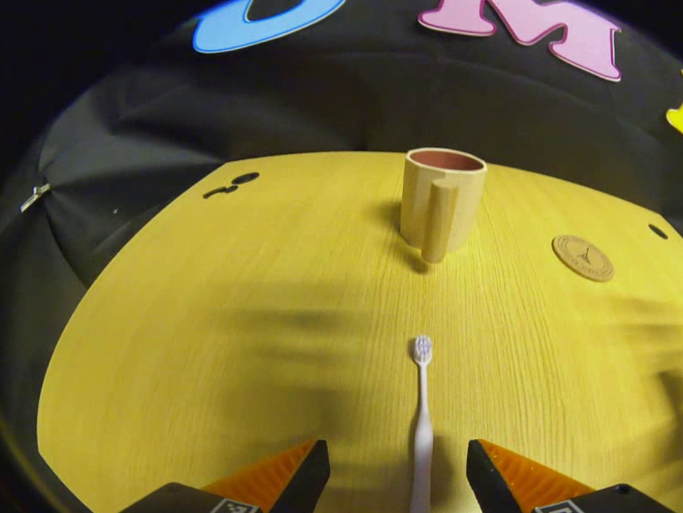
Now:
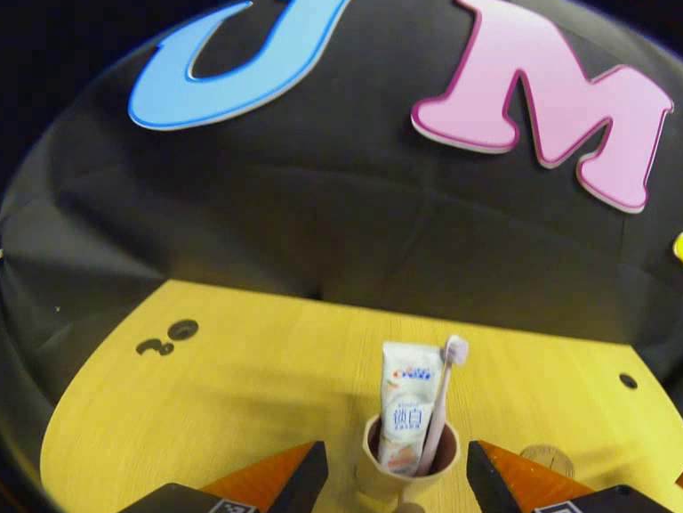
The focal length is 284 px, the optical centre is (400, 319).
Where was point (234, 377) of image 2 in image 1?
[296, 192]
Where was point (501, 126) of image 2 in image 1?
[481, 23]
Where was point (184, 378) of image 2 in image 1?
[251, 200]
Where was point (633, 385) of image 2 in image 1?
[658, 238]
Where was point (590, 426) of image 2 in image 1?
[617, 243]
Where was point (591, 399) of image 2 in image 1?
[616, 229]
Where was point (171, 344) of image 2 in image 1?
[236, 189]
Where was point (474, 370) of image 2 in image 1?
[502, 189]
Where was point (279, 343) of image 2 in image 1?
[333, 174]
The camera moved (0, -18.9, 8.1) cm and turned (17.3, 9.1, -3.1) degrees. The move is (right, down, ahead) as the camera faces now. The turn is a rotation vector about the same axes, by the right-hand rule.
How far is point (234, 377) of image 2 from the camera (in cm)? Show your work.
Same point in image 1: (296, 192)
Lens distortion: too large to triangulate
Estimated depth ≈ 30.2 cm
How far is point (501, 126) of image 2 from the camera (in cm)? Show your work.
Same point in image 1: (481, 23)
Lens distortion: too large to triangulate
Estimated depth ≈ 23.2 cm
